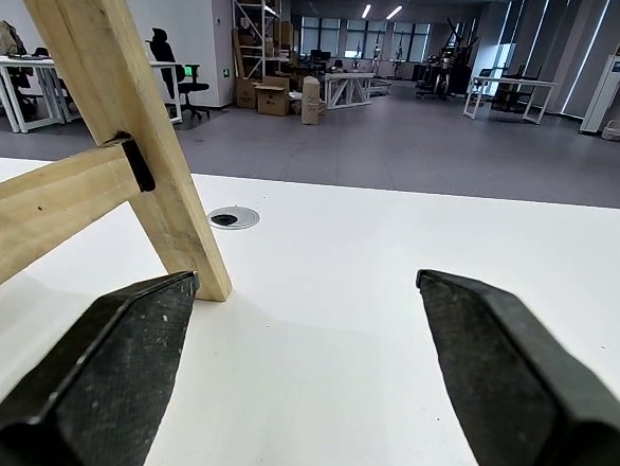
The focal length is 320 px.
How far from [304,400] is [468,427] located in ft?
0.385

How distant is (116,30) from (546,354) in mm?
194

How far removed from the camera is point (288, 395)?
0.562 ft

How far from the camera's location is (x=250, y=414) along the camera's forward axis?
0.161 metres

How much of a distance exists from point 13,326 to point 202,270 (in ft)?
0.419

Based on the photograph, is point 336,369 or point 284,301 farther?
point 284,301

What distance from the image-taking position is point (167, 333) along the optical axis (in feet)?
0.265

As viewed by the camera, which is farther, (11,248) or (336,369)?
(336,369)

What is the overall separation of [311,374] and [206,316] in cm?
8.7

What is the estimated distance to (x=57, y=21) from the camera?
0.146 m

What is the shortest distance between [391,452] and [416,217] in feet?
0.923

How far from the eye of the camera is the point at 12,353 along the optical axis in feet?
0.618

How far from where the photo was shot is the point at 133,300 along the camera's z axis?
69mm

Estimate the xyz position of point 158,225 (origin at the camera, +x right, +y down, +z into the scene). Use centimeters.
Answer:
(-9.5, -0.5, 20.3)

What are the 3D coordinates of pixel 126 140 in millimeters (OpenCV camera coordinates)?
(-94, -47, 169)

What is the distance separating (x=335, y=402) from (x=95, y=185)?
160 millimetres

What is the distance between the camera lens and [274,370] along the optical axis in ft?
0.608

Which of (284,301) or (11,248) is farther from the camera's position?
(284,301)

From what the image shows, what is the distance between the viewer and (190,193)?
7.75 inches

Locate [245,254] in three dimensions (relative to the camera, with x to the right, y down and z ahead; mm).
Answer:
(-59, 20, 296)

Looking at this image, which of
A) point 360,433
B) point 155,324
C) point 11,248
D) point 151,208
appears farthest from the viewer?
point 151,208

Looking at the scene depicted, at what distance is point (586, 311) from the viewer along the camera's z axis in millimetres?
250

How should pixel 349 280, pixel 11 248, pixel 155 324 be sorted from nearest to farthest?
pixel 155 324, pixel 11 248, pixel 349 280
